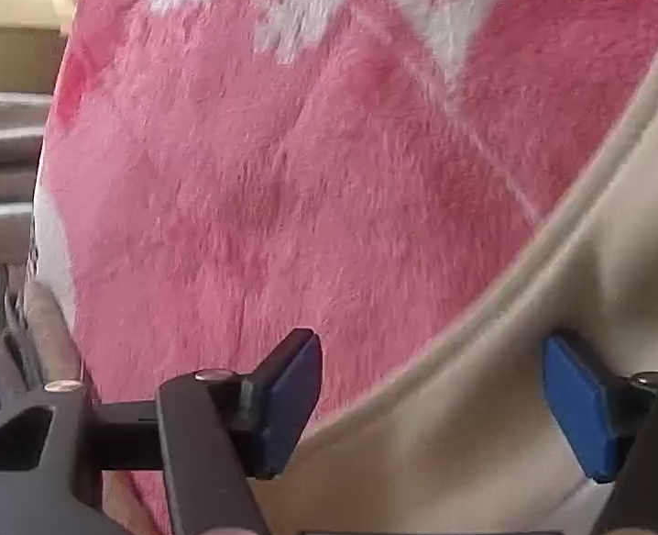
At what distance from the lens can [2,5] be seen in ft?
5.487

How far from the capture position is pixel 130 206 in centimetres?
29.4

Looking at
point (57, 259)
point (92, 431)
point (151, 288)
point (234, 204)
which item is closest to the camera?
point (92, 431)

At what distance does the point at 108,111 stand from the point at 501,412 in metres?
0.234

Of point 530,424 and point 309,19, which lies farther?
point 309,19

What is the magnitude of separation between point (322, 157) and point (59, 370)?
0.922 feet

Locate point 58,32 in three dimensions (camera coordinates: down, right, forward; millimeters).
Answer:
(-643, -796, 1781)

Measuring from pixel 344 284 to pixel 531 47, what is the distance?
0.084 m

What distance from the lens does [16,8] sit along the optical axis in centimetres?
171.0

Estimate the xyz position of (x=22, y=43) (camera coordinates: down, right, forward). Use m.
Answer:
(-0.571, -0.846, 1.652)

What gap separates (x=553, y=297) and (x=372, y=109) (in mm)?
68

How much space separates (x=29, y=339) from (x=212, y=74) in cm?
26.5

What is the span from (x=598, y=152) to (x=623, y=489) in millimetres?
75

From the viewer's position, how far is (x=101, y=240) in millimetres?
329

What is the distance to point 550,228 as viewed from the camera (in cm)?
13.3

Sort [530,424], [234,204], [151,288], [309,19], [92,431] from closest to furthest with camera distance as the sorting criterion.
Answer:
1. [92,431]
2. [530,424]
3. [309,19]
4. [234,204]
5. [151,288]

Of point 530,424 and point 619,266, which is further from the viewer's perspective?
point 530,424

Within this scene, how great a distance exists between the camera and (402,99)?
0.161 meters

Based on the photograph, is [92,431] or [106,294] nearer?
[92,431]

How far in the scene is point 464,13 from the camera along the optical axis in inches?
5.61

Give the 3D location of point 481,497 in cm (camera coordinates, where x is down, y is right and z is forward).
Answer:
(5.7, 3.6, 15.9)

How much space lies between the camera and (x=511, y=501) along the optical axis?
151 mm

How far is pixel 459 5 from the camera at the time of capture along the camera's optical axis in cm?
14.3
